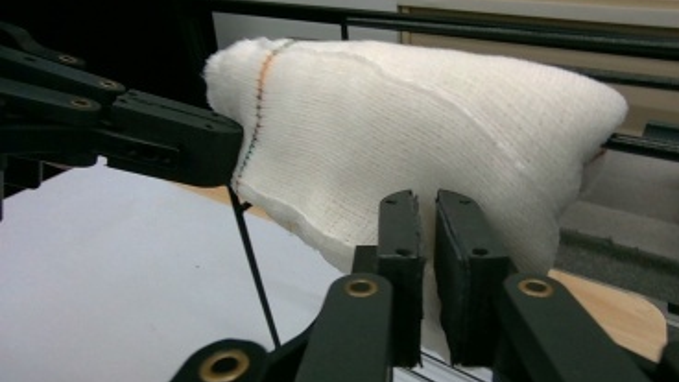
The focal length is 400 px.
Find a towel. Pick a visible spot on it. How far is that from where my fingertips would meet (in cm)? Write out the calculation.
Where the fingertips would meet: pixel (421, 227), depth ≈ 11.2 cm
Towel: pixel (416, 115), depth ≈ 11.8 cm
Ahead = object depth − fingertip depth = 11.8 − 11.2 = 0.6 cm
Right of the fingertips ≈ -0.1 cm
Down from the fingertips ≈ -3.3 cm
Total distance = √(ahead² + right² + down²) = √(0.6² + (-0.1)² + (-3.3)²) = 3.4 cm
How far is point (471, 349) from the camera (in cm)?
7.9
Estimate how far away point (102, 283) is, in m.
0.423
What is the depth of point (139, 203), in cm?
54.1
